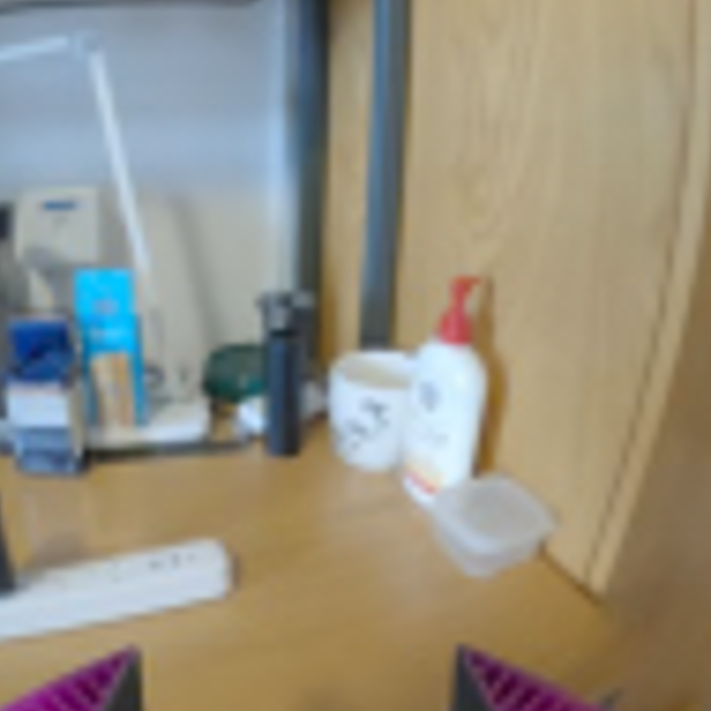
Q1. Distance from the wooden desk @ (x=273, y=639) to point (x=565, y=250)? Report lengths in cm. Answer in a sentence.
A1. The distance separating point (x=565, y=250) and the wooden desk @ (x=273, y=639) is roughly 35.0 cm.

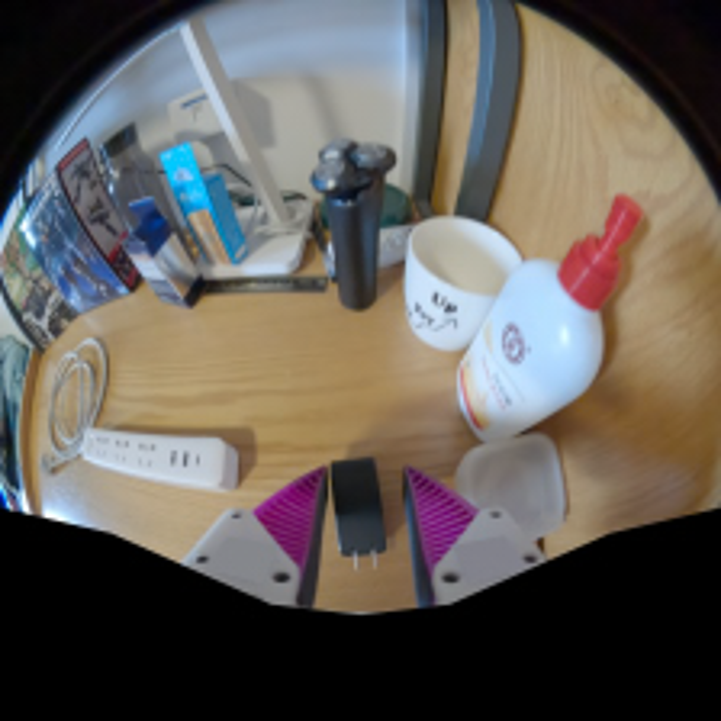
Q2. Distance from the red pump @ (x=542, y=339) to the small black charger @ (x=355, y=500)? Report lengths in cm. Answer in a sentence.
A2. The distance separating the small black charger @ (x=355, y=500) and the red pump @ (x=542, y=339) is roughly 14.1 cm.

